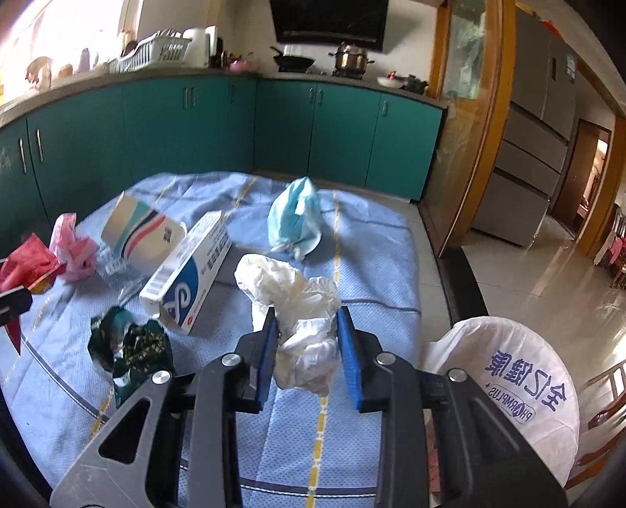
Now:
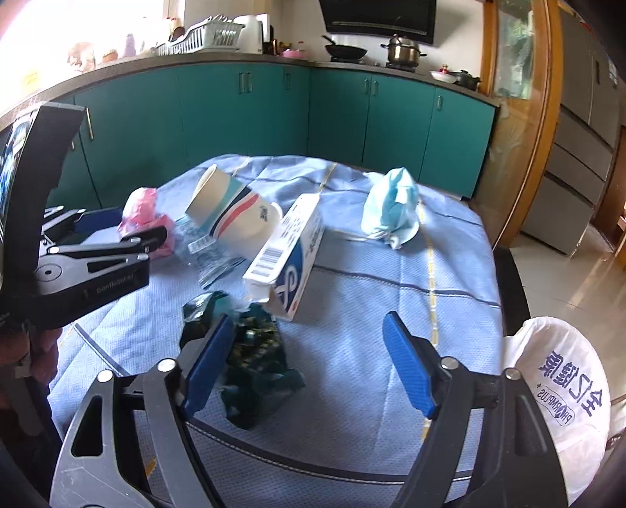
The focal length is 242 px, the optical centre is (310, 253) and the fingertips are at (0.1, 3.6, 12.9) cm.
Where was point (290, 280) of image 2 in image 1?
[181, 296]
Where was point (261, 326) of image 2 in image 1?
[148, 334]
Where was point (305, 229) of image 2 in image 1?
[200, 247]
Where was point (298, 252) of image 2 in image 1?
[191, 270]
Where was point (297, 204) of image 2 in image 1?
[199, 223]
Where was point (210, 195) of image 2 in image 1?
[118, 221]
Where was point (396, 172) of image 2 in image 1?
[298, 183]
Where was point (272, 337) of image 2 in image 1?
[155, 344]
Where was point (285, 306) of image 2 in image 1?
[178, 321]
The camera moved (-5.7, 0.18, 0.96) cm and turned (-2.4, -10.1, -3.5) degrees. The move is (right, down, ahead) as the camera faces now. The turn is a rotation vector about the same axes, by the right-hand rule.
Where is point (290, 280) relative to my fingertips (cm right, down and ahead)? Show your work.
In image 1: (181, 296)
Lens distortion: too large to triangulate
Depth ≈ 17.7 cm
Right of the camera = (x − centre x) × depth / focal length = (290 − 310) × 17.7 / 242 = -1.5 cm
Down from the camera = (y − centre y) × depth / focal length = (280 − 253) × 17.7 / 242 = 2.0 cm
Offset = (right, down, depth) − fingertips = (-1.5, 2.0, 17.7) − (0.1, 3.6, 12.9) = (-1.6, -1.6, 4.8) cm
Between the fingers? no
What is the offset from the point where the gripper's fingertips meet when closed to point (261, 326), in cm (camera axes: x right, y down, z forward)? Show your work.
In image 1: (148, 334)
Lens distortion: too large to triangulate
Depth ≈ 13.5 cm
Right of the camera ≈ -2.9 cm
Down from the camera ≈ 4.3 cm
Offset = (right, down, depth) − fingertips = (-2.9, 4.3, 13.5) − (0.1, 3.6, 12.9) = (-3.0, 0.7, 0.6) cm
Between the fingers? maybe
